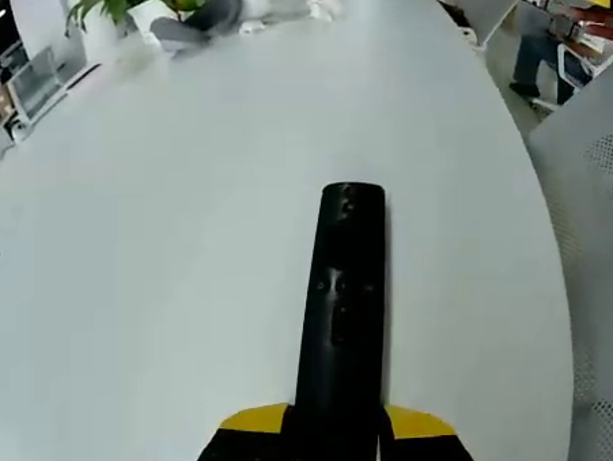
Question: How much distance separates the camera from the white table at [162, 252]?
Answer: The depth at the white table at [162, 252] is 17.1 cm.

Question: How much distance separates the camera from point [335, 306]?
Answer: The depth at point [335, 306] is 11.3 cm.

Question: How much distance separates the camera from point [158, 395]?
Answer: The depth at point [158, 395] is 12.2 cm.

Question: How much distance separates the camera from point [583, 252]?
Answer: The depth at point [583, 252] is 13.8 cm.

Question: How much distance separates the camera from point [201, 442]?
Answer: The depth at point [201, 442] is 10.7 cm.

